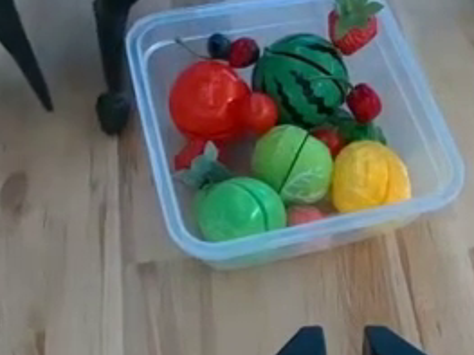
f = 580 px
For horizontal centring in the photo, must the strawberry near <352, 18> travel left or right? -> left
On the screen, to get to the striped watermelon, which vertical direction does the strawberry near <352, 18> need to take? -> down
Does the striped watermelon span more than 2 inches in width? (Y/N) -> Y
